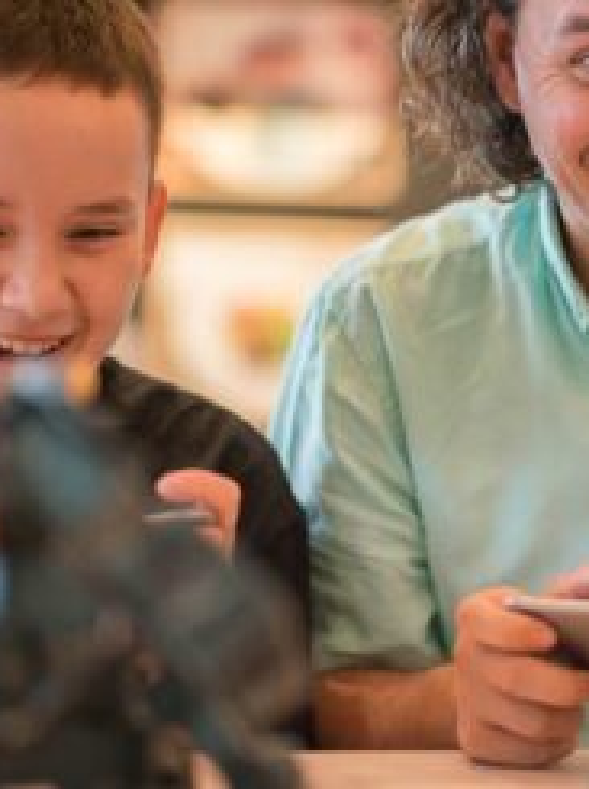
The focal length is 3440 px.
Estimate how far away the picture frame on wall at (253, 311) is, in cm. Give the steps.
Endpoints: (363, 218), (259, 428)
Actual size: about 24.1 cm
Size in pixels = sqrt((363 - 259)^2 + (428 - 218)^2) = 234 px
Depth = focal length * actual size / size in pixels = 3440 * 24.1 / 234 = 354.3 cm
